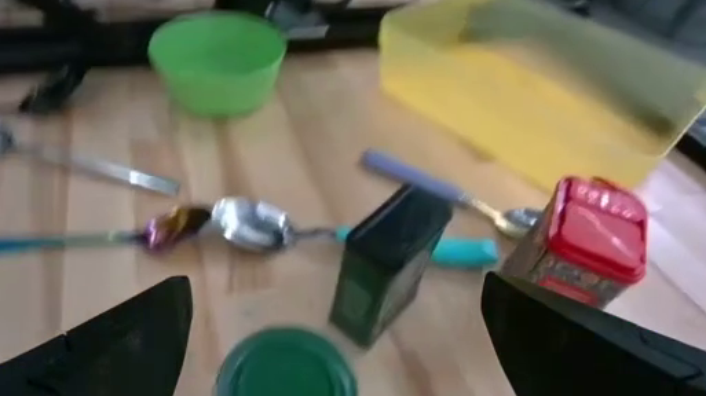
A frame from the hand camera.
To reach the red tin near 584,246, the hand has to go right.
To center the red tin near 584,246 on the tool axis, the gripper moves 129 mm right and 34 mm down.
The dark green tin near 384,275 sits 108 mm from the gripper's fingertips.
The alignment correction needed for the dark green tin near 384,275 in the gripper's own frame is 27 mm right and 42 mm down.
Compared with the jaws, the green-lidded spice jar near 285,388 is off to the left.
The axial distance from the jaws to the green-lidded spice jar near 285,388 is 17 mm.
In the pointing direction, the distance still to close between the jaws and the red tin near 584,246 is 111 mm.
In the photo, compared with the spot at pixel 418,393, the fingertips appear higher.
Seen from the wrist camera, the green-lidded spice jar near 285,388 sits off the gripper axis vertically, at 41 mm down.
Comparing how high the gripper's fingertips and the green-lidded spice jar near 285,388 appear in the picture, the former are higher.
